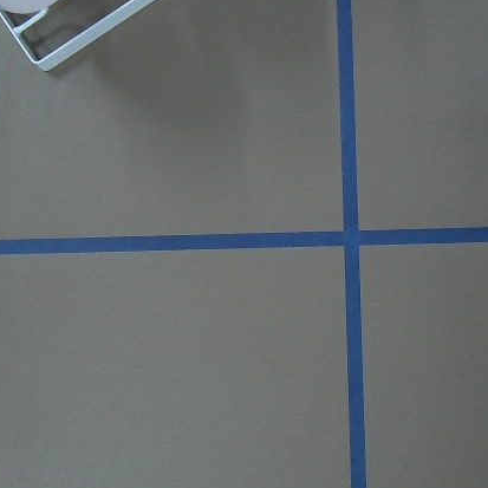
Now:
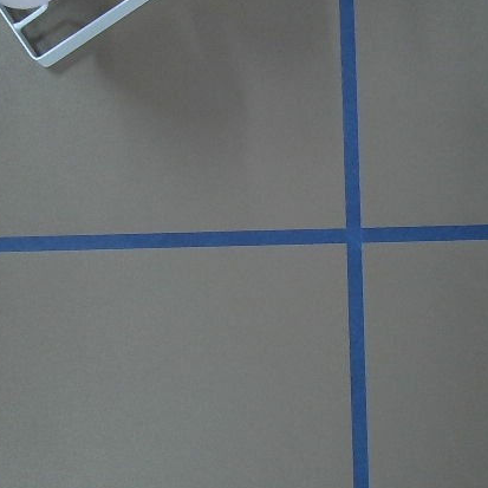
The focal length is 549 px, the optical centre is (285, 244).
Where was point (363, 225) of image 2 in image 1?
[360, 227]
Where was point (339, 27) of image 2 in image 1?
[337, 31]
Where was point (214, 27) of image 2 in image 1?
[213, 31]
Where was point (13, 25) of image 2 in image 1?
[13, 29]
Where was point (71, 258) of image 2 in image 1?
[70, 260]
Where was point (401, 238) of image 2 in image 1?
[398, 240]
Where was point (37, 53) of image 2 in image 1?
[36, 57]
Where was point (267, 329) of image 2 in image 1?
[265, 330]
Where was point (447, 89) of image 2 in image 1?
[444, 92]
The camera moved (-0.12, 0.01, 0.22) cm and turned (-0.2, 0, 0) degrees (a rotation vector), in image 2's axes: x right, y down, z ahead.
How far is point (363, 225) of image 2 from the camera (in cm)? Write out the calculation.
Match in image 1: (360, 227)
Lens distortion: small
With the camera's turn undone = (360, 227) rotated by (0.2, 0, 0) degrees = (360, 225)
Parallax in x = 360 − 363 = -3 px, too small to triangulate
Estimated depth ≈ 36.2 cm
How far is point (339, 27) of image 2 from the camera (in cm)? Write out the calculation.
Match in image 1: (337, 31)
Lens distortion: small
With the camera's turn undone = (337, 31) rotated by (0.2, 0, 0) degrees = (337, 29)
Parallax in x = 337 − 339 = -2 px, too small to triangulate
Estimated depth ≈ 36.6 cm
